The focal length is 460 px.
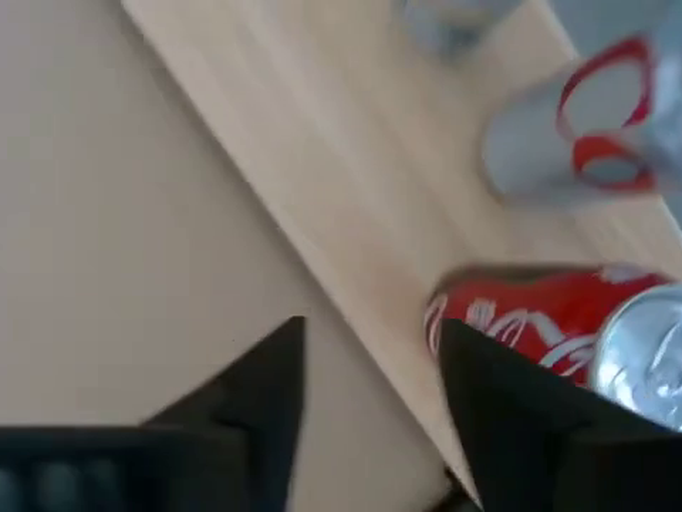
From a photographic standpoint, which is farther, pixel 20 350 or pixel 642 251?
pixel 642 251

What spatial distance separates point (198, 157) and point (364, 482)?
20.1 centimetres

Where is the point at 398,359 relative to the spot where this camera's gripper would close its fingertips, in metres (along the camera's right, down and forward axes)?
(0.022, 0.035, 0.133)

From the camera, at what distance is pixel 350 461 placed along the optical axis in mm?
257

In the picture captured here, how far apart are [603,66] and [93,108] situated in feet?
0.746

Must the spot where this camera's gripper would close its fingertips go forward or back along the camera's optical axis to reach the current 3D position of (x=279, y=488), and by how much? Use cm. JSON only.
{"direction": "back", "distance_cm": 3.4}

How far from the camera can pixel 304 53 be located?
238mm

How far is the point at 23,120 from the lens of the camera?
0.726 feet

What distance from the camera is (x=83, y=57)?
0.227m

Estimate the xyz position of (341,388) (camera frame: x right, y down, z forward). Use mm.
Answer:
(0, 74, 256)

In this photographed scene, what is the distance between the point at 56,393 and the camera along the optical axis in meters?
0.224

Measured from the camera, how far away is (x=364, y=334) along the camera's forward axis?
0.239m

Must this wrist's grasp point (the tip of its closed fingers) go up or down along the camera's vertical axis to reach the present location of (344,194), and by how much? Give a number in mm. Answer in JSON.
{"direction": "up", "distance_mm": 51}

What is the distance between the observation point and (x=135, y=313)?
9.08 inches

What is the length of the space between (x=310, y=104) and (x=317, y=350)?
13.1 centimetres

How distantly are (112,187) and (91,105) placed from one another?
0.138 ft

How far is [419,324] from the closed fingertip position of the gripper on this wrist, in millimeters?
141

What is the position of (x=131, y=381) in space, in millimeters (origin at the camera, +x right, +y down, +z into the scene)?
(-107, 64, 231)

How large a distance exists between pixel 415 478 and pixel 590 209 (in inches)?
7.30

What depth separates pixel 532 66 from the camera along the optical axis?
26.4cm

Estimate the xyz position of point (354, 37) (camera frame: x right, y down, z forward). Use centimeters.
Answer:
(0.7, -11.6, 24.4)

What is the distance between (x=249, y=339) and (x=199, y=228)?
64mm

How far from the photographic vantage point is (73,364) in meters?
0.225
